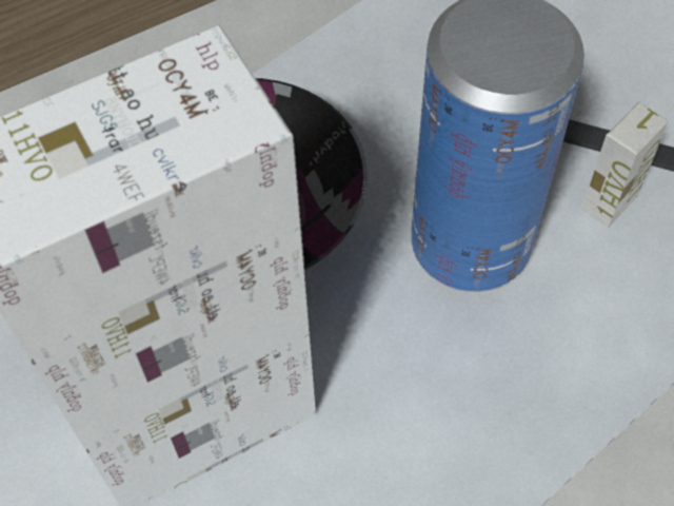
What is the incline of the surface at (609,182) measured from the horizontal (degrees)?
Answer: 90°
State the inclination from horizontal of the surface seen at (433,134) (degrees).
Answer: 90°
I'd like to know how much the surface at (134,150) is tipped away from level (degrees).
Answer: 0°
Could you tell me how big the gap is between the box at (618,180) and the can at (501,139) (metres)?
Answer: 0.03 m
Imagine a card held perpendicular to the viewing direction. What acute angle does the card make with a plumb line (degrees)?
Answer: 60°
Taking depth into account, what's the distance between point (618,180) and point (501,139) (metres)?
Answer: 0.11 m
